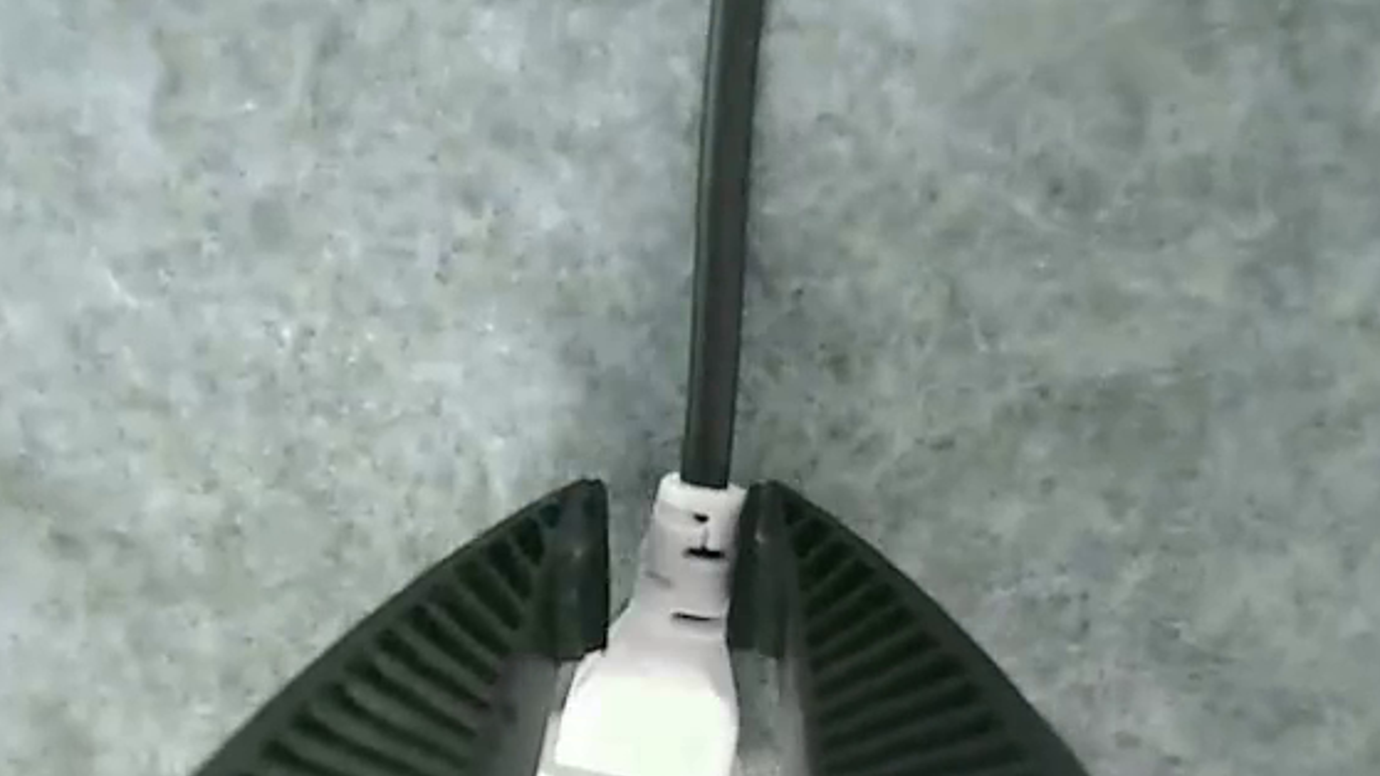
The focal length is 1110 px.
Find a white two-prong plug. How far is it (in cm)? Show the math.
Location: (639, 750)
Opposite edges: (574, 677), (738, 713)
Apparent size = √((738 − 574)² + (713 − 677)²) = 168 px
Real size ≈ 1.9 cm
Distance from the camera = focal length × real size / apparent size = 1110 × 1.9 / 168 = 12.6 cm
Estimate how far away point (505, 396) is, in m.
0.126
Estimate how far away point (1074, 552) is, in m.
0.129
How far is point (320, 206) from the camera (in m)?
0.123
